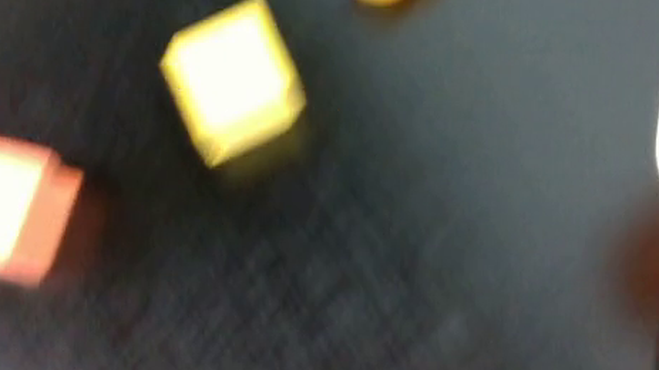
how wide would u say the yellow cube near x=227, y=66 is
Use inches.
The yellow cube near x=227, y=66 is approximately 1.9 inches in width.
